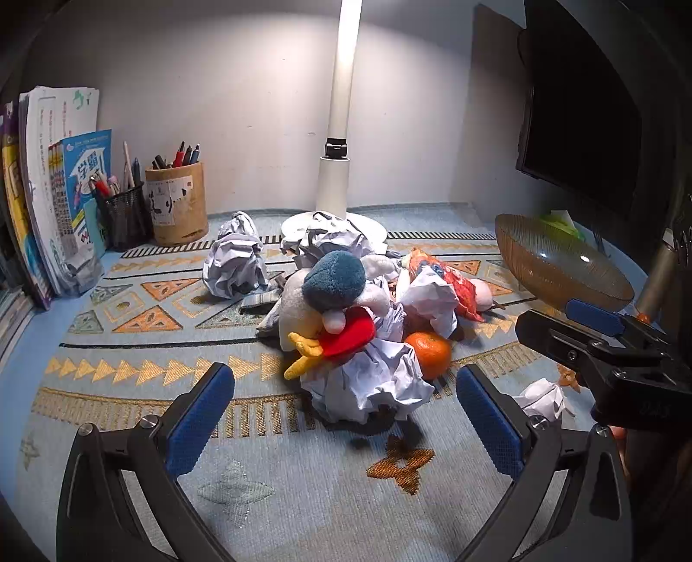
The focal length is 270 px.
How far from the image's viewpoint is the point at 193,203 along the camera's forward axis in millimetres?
336

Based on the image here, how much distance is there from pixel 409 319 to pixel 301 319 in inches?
3.67

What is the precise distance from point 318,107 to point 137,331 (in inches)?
16.40

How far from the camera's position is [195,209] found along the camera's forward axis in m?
0.344

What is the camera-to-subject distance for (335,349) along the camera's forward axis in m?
0.136

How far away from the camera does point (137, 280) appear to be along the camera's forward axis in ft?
0.872

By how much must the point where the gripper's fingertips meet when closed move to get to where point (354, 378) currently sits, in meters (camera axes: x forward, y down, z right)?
(0.011, 0.015, 0.006)

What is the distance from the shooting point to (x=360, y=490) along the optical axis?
12.0 cm

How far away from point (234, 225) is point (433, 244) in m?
0.308

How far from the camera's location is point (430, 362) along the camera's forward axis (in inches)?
7.03

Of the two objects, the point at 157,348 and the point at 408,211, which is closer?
the point at 157,348

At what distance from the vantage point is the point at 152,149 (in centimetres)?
32.3

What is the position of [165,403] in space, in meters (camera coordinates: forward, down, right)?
(0.148, 0.083, -0.129)

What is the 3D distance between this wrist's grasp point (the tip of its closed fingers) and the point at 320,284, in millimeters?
39

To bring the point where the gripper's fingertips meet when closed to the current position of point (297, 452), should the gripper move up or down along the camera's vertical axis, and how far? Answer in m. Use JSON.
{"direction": "down", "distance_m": 0.065}

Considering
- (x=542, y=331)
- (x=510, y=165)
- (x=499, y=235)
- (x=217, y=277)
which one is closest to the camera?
(x=542, y=331)

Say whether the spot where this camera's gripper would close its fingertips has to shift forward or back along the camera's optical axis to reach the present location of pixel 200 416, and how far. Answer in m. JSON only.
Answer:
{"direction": "back", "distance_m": 0.056}

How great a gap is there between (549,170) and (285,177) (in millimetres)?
559

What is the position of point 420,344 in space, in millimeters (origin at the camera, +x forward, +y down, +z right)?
(185, 41, 56)

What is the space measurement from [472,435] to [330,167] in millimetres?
370

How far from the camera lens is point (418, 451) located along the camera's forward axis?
5.64 inches

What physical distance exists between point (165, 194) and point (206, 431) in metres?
0.354

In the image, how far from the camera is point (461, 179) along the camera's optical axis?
50.6cm

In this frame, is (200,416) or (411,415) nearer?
(200,416)

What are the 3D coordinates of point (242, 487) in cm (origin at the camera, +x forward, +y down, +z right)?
(11.3, 11.4, -5.7)

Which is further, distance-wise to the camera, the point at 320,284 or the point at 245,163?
the point at 245,163

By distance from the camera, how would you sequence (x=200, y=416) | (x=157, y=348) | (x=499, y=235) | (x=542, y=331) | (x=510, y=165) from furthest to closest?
(x=510, y=165) → (x=499, y=235) → (x=157, y=348) → (x=542, y=331) → (x=200, y=416)
